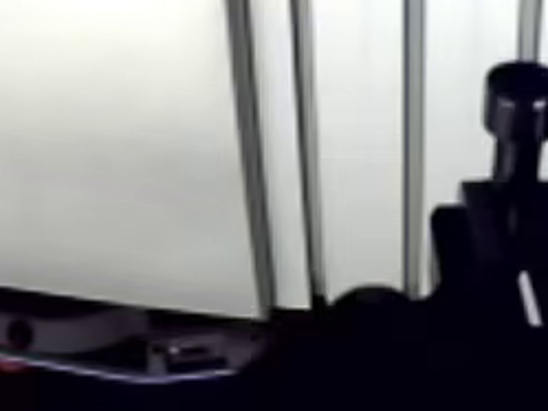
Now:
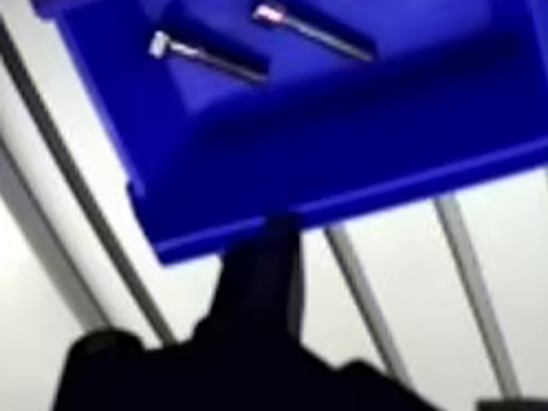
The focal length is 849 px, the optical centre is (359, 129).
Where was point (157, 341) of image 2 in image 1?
[291, 94]
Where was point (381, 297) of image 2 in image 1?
hidden
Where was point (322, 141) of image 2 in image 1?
out of view
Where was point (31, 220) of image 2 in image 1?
out of view
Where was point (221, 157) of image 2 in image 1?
out of view
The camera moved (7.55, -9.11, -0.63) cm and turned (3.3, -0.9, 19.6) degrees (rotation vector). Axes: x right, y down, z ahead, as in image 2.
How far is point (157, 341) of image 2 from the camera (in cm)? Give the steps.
Match in image 1: (291, 94)
Lens distortion: too large to triangulate
Depth ~ 40.1 cm
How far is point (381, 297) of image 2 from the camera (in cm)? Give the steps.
Match in image 1: hidden, so can't triangulate
Depth ~ 38.3 cm
